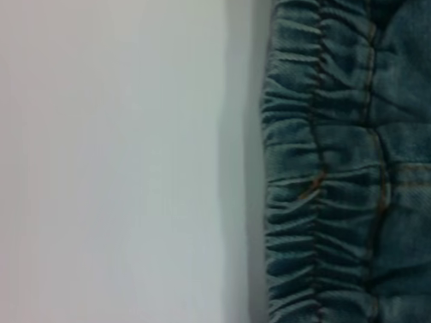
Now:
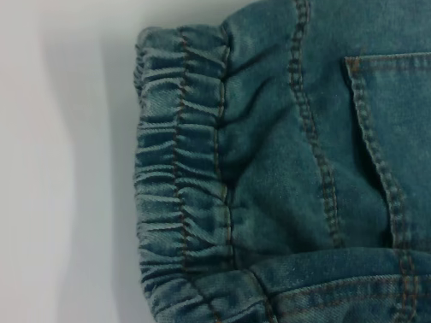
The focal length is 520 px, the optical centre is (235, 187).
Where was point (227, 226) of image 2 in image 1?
[369, 69]
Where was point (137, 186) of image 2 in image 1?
[277, 9]
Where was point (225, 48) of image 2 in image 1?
out of view
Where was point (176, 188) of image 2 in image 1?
[319, 18]
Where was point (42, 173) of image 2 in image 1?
out of view
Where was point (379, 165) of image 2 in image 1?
out of view
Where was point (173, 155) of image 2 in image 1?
out of view
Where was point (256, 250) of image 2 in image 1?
[396, 103]
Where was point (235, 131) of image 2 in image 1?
out of view
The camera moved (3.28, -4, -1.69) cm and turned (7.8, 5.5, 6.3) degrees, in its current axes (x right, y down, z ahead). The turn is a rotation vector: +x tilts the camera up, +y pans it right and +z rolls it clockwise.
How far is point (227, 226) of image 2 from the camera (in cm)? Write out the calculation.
Same point in image 1: (369, 69)
Lens distortion: small
Corrected for the turn = (369, 69) rotated by (-7.8, -5.5, -6.3) degrees = (305, 132)
Shift in y = 132 - 226 = -94 px
Pixels from centre = 132 - 187 = -55 px
Depth = (focal length · move down - pixels from centre · move ahead) / shift = (520 · (-4) - (-55) · (-1.69)) / (-94) = (-2080 - 92.95) / (-94) = -2172.95 / (-94) = 23.1 cm
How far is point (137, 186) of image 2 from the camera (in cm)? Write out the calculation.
Same point in image 1: (277, 9)
Lens distortion: small
Corrected for the turn = (277, 9) rotated by (-7.8, -5.5, -6.3) degrees = (211, 84)
Shift in y = 84 - 186 = -102 px
Pixels from centre = 84 - 187 = -103 px
Depth = (focal length · move down - pixels from centre · move ahead) / shift = (520 · (-4) - (-103) · (-1.69)) / (-102) = (-2080 - 174.07) / (-102) = -2254.07 / (-102) = 22.1 cm
